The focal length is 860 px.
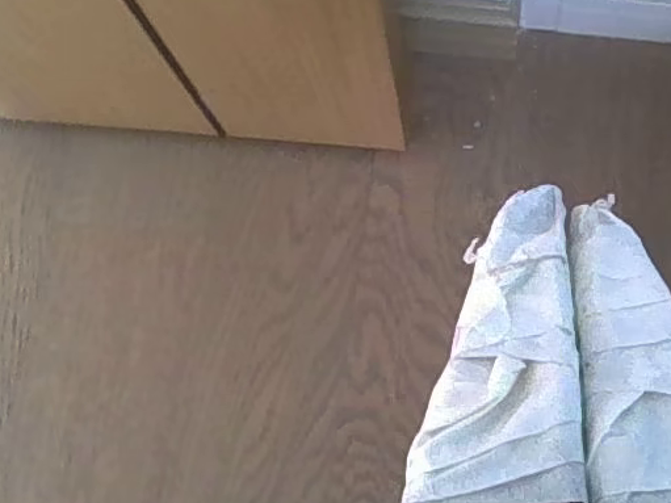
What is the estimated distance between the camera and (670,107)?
0.739m

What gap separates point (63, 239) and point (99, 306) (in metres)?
0.068

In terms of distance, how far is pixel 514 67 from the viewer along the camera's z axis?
0.768 m

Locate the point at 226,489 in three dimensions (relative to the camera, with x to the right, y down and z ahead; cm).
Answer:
(-8.3, 18.9, 70.5)

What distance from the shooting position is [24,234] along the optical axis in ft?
2.573

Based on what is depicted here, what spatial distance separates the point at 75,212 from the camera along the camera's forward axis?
2.570 ft

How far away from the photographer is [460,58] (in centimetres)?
77.7

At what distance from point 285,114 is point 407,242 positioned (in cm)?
14.7

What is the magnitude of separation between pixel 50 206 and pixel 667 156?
0.540m

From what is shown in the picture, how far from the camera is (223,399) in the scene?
725 millimetres

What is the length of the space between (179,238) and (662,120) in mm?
437

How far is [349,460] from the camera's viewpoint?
69.7 cm

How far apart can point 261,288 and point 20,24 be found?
26.9 centimetres

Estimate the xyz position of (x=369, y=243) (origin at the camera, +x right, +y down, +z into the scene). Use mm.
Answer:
(32, -7, 743)

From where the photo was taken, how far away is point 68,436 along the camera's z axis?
0.733 m

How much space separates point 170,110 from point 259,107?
0.264 ft

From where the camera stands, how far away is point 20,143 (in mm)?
804

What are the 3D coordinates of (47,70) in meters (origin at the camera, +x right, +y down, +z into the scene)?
(-0.208, -0.134, 0.678)
